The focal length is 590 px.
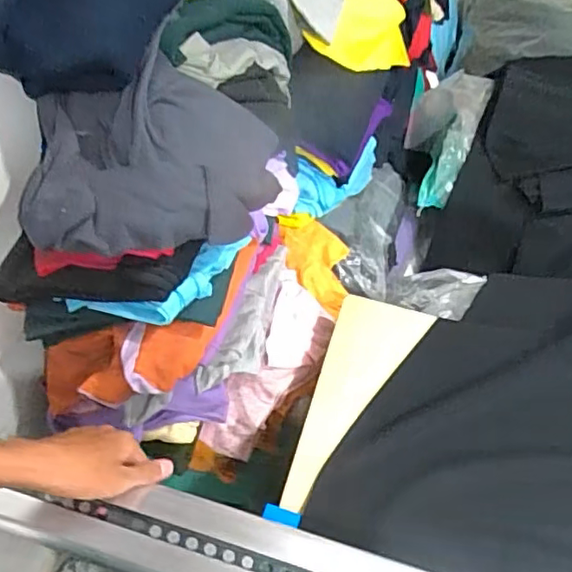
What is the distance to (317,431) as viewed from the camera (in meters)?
0.793

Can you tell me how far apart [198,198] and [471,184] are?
838mm

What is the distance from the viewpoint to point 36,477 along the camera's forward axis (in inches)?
21.24

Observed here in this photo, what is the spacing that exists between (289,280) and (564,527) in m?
0.561

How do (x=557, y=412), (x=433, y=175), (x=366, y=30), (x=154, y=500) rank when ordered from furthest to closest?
(x=433, y=175) → (x=366, y=30) → (x=557, y=412) → (x=154, y=500)

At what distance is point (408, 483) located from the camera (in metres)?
0.754

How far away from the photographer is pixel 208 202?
701 mm

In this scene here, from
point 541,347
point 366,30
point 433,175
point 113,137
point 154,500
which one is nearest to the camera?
point 154,500

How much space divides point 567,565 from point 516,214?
0.831 meters

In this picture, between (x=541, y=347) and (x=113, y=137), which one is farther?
(x=541, y=347)

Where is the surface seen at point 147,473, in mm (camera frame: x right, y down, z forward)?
(-149, 203, 639)

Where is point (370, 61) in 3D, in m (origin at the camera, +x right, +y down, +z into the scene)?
(0.160, -0.423, 1.117)

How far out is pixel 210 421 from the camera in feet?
3.157

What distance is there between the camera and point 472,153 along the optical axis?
1322 mm

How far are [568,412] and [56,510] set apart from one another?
670mm

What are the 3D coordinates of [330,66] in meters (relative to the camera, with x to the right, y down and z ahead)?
(0.080, -0.396, 1.066)

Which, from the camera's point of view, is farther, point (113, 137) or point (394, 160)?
point (394, 160)

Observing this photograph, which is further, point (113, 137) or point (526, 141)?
point (526, 141)

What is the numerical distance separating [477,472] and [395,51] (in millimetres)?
853

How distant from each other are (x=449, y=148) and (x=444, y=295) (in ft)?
1.395

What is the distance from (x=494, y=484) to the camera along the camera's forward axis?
0.744 metres

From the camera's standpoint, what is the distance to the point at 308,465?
29.50 inches

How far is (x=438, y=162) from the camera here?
1.361 meters
